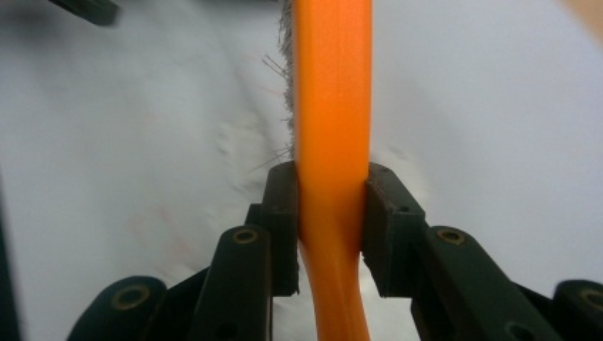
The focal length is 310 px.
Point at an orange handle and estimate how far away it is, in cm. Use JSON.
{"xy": [332, 22], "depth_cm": 8.3}
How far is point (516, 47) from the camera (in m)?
0.26
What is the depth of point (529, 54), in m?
0.26
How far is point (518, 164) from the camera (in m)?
0.23
